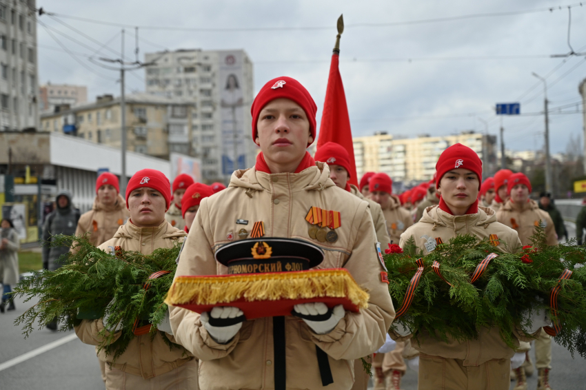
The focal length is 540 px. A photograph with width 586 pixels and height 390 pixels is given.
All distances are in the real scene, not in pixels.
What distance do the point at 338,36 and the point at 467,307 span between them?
3.79 m

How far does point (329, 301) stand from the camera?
186cm

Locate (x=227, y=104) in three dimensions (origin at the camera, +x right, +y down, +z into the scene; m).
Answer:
(-5.49, -7.56, 44.94)

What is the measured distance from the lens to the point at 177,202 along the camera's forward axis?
353 inches

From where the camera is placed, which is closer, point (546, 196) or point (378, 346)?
point (378, 346)

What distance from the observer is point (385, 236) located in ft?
19.0

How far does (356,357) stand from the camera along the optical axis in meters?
2.14

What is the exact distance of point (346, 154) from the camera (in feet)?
19.4

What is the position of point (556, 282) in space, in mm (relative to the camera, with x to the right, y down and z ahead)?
(1595, 528, 3260)

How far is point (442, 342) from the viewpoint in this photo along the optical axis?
3650 mm

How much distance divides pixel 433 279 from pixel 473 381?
2.90 ft

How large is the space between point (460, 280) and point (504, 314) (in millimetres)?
414

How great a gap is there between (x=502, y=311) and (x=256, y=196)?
1.83 metres

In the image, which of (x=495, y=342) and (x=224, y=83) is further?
(x=224, y=83)

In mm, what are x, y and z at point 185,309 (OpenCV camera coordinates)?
(-457, 486, 2281)

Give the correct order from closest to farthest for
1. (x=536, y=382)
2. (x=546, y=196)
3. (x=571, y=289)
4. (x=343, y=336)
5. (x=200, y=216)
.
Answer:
(x=343, y=336) → (x=200, y=216) → (x=571, y=289) → (x=536, y=382) → (x=546, y=196)

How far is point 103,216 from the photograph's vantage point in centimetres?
795

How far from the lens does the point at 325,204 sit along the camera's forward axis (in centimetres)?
238

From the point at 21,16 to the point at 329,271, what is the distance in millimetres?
62355

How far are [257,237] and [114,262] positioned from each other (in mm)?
1634

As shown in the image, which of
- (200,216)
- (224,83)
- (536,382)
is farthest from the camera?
(224,83)

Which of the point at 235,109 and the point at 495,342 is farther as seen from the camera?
the point at 235,109

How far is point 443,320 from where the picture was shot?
134 inches
